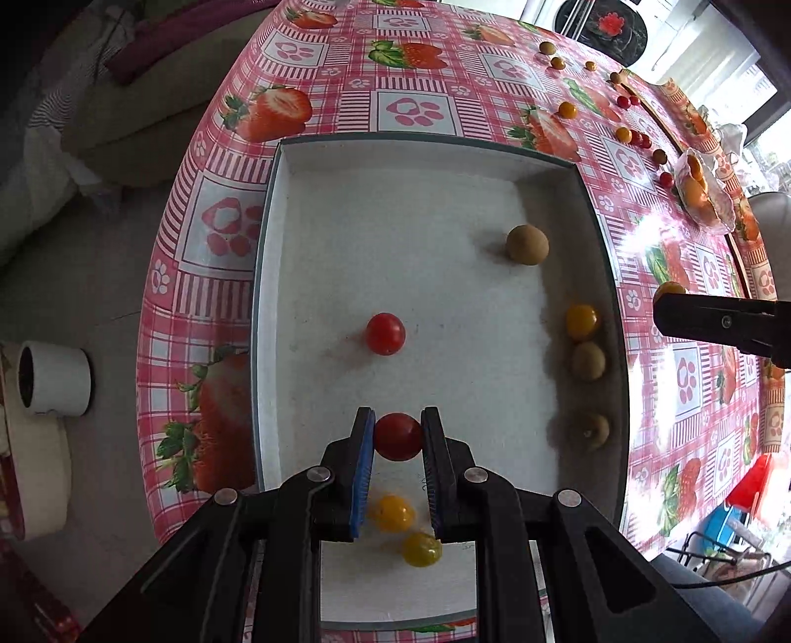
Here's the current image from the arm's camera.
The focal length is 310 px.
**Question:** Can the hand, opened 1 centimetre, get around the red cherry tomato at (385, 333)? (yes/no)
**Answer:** no

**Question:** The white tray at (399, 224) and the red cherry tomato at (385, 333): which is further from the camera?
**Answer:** the white tray

